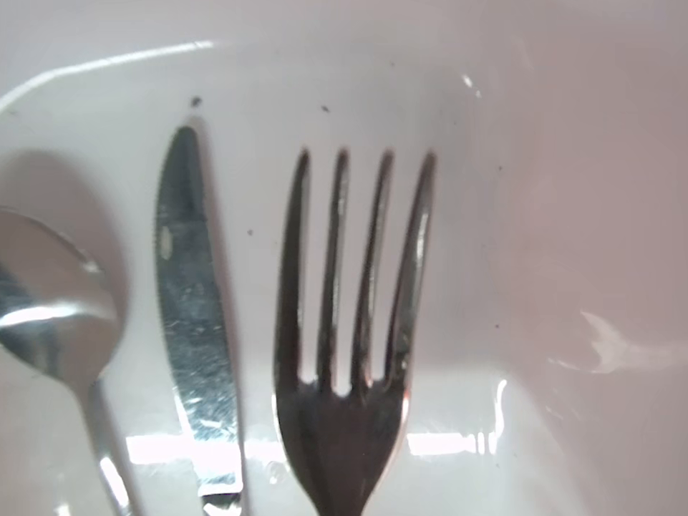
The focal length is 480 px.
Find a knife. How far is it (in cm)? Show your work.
Pixel: (186, 268)
Edges: (182, 426), (237, 418)
Apparent span = sqrt((237 - 182)^2 + (426 - 418)^2) = 56 px
Actual span: about 1.5 cm
Distance = focal length * actual span / apparent span = 480 * 1.5 / 56 = 12.9 cm
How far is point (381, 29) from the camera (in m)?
0.108
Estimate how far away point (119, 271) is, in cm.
12.2
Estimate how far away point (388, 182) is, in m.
0.116
